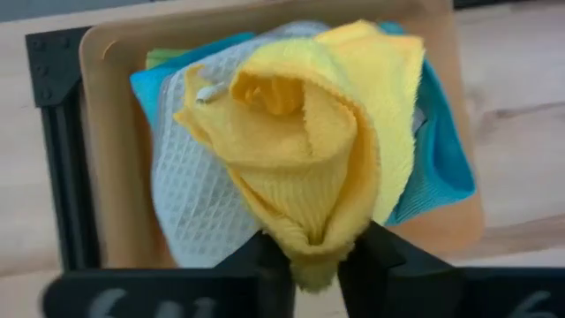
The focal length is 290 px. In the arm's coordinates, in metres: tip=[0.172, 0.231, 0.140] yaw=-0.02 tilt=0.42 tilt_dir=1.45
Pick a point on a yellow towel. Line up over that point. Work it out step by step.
Yellow towel: pixel (317, 140)
Where the gripper would land: (311, 211)
Gap right in the picture ≈ -0.002 m
Gap up in the picture ≈ 0.023 m
Picture right, in the arm's axes = (cos(yaw), sin(yaw)) = (cos(-0.02), sin(-0.02)) = (1.000, -0.020)
Picture up, in the arm's axes = (-sin(yaw), cos(yaw)) = (0.020, 1.000)
Move = gap right × picture right + gap up × picture up = -0.002 × (1.000, -0.020) + 0.023 × (0.020, 1.000) = (-0.002, 0.023) m
Goal = tip + move = (0.172, 0.231) + (-0.002, 0.023) = (0.170, 0.254) m
Distance to move = √((-0.002)² + 0.023²) = 0.023 m
Lined up before moving (within 0.02 m)? 0.023 ≥ 0.02, so no
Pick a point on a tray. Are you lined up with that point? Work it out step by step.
Tray: pixel (106, 177)
Where the gripper would land: (311, 211)
Gap right in the picture ≈ -0.140 m
Gap up in the picture ≈ 0.016 m
Picture right, in the arm's axes = (cos(yaw), sin(yaw)) = (cos(-0.02), sin(-0.02)) = (1.000, -0.020)
Picture up, in the arm's axes = (-sin(yaw), cos(yaw)) = (0.020, 1.000)
Move = gap right × picture right + gap up × picture up = -0.140 × (1.000, -0.020) + 0.016 × (0.020, 1.000) = (-0.140, 0.019) m
Goal = tip + move = (0.172, 0.231) + (-0.140, 0.019) = (0.032, 0.250) m
Distance to move = √((-0.140)² + 0.019²) = 0.141 m
Lined up (within 0.02 m)? 0.141 ≥ 0.02, so no
